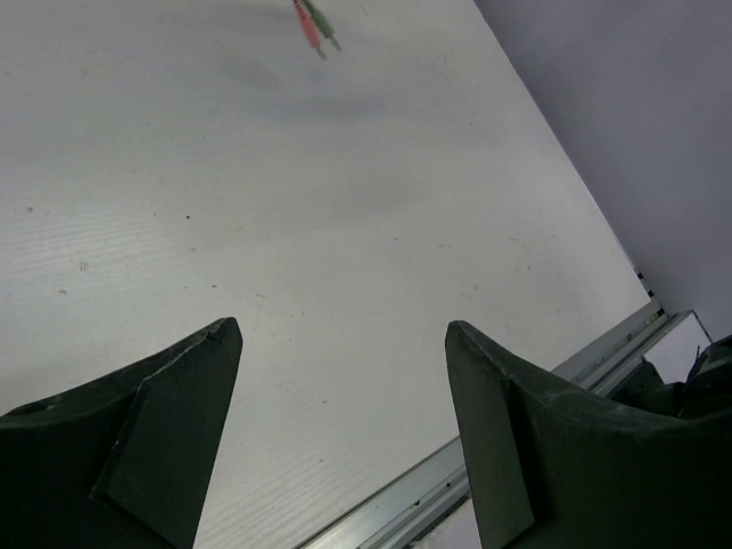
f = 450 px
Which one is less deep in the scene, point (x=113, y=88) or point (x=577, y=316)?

point (x=113, y=88)

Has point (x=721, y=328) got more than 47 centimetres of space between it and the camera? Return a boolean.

True

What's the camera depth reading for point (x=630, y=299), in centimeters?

59.5

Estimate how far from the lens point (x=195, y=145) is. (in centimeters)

34.1

